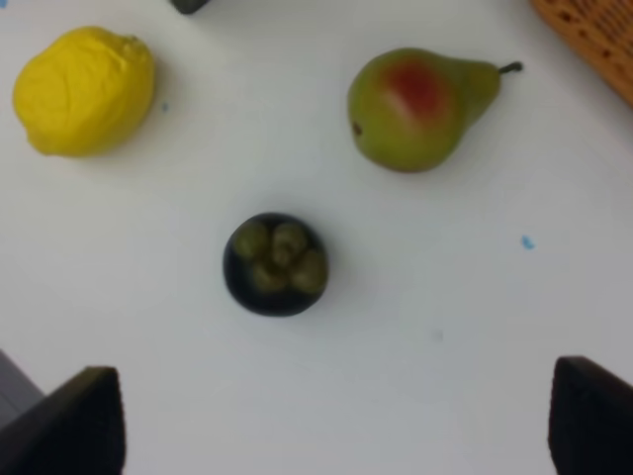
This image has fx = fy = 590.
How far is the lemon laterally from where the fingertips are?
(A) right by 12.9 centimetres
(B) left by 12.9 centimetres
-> (B)
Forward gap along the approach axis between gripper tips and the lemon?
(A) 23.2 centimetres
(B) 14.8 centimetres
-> (A)
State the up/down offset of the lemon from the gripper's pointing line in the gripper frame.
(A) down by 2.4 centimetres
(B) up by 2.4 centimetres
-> (B)
